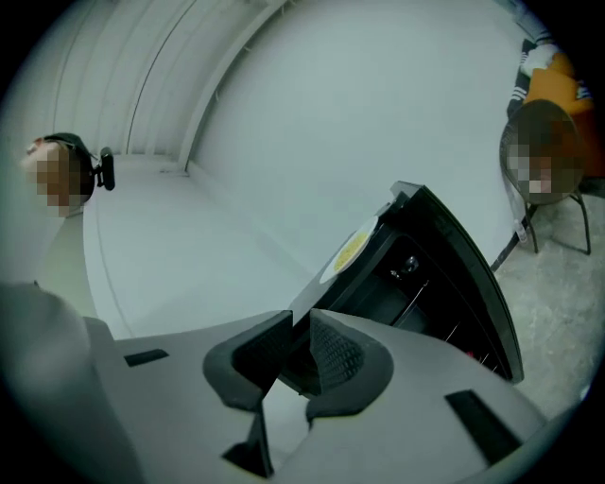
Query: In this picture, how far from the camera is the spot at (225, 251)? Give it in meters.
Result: Approximately 0.872 meters.
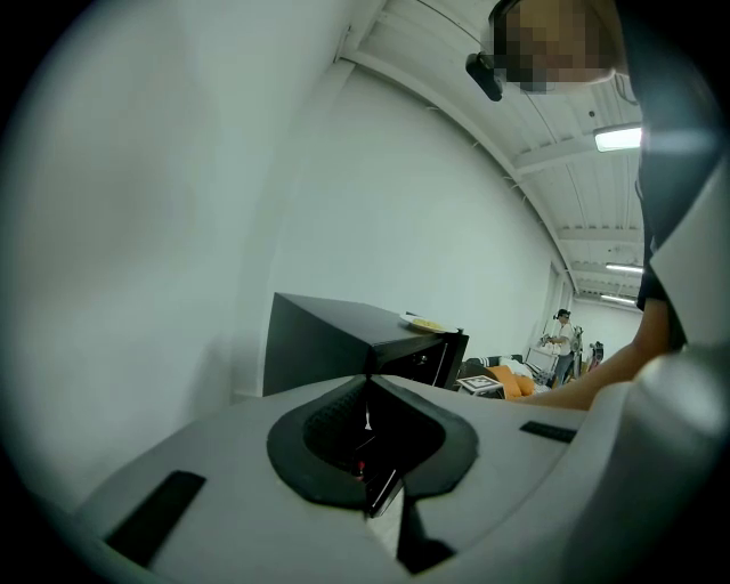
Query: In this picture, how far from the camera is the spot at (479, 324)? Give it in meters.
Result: Approximately 1.468 meters.
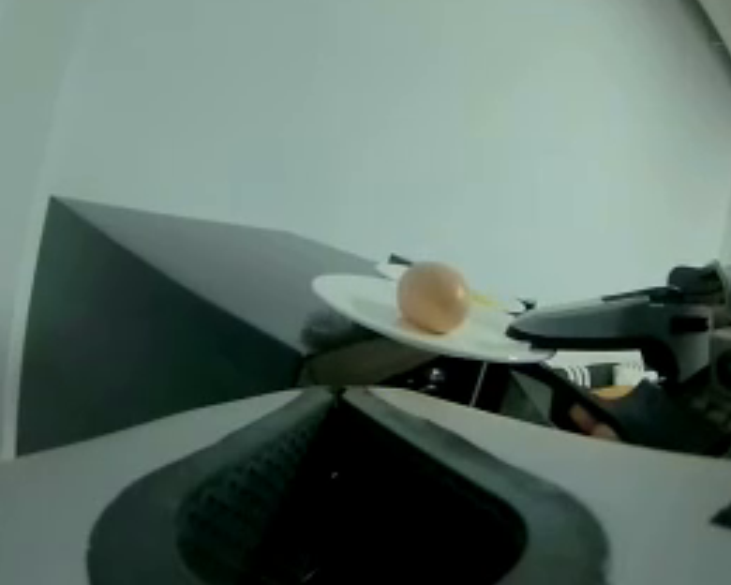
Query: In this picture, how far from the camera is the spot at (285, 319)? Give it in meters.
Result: Approximately 0.227 meters.
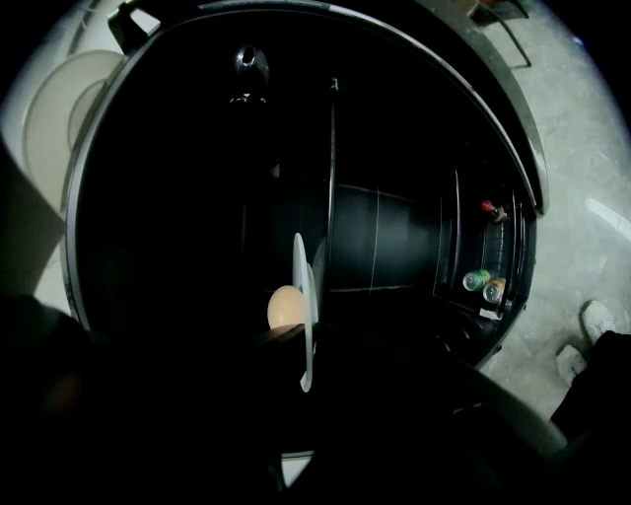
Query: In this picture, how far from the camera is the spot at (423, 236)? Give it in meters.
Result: Approximately 0.419 meters.
